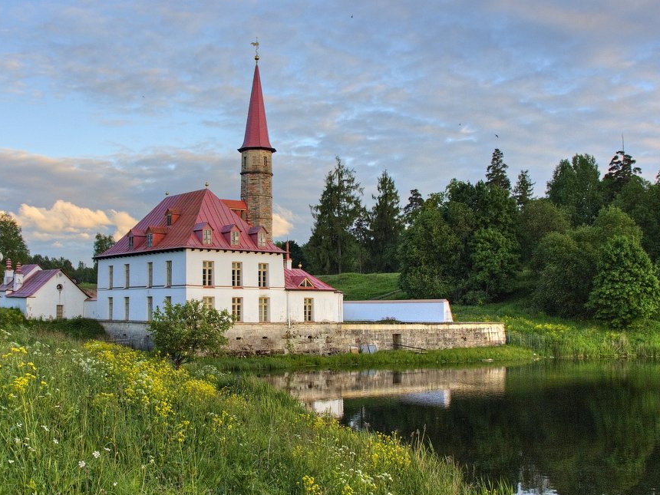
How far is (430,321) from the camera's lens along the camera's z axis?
158ft

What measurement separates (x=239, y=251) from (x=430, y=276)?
2617 cm

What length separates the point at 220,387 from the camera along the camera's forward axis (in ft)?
68.9

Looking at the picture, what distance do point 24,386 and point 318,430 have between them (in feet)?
23.2

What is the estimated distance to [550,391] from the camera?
29.2 meters

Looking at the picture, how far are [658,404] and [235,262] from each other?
73.8 feet

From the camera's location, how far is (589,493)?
14745mm

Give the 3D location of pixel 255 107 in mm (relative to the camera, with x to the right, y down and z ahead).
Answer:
(-5051, -9503, 46755)

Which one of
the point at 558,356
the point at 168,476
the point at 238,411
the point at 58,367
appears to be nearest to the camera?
the point at 168,476

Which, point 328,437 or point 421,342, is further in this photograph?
point 421,342

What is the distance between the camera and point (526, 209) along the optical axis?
70122mm

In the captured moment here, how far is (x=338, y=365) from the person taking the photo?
37.9 metres

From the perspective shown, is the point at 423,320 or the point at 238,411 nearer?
the point at 238,411

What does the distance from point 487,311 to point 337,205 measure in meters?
28.0

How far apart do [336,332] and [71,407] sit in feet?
109

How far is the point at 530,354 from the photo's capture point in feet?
146

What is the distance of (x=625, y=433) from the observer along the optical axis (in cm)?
2094

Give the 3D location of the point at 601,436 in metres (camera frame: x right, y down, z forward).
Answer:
(7.79, 5.44, 20.44)

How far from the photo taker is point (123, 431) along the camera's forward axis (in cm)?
876

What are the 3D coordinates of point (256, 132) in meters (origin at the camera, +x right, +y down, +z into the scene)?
(-4.95, -7.75, 46.31)

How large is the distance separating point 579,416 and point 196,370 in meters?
12.9

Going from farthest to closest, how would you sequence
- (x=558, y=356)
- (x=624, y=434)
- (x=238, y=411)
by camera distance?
1. (x=558, y=356)
2. (x=624, y=434)
3. (x=238, y=411)

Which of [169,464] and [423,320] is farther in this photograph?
[423,320]
